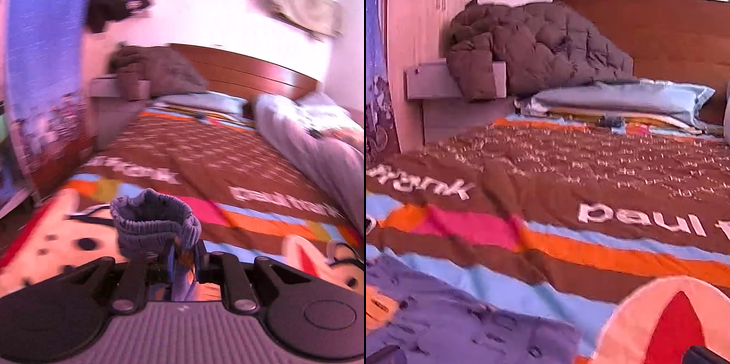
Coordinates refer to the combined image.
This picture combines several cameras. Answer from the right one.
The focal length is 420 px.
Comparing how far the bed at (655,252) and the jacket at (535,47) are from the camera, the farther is the jacket.
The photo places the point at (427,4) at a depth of 1.70 metres.
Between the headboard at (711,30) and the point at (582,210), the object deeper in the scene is the headboard at (711,30).
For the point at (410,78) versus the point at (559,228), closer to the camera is the point at (559,228).
